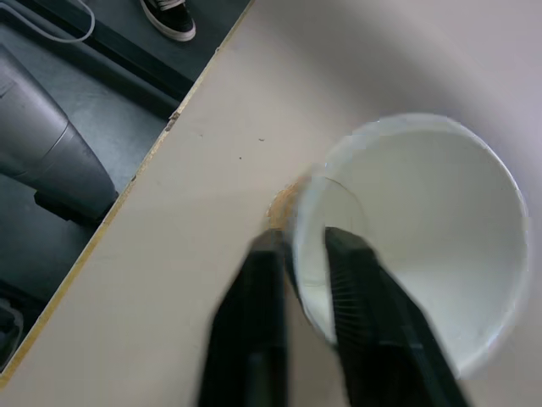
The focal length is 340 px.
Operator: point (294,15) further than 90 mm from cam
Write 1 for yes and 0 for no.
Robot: 1
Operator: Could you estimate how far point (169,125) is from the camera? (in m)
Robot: 0.157 m
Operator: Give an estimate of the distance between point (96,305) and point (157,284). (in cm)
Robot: 2.5 cm
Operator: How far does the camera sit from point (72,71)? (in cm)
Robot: 84.2 cm
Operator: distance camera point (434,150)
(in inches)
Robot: 4.0 in
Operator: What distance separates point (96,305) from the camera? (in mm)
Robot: 136 mm
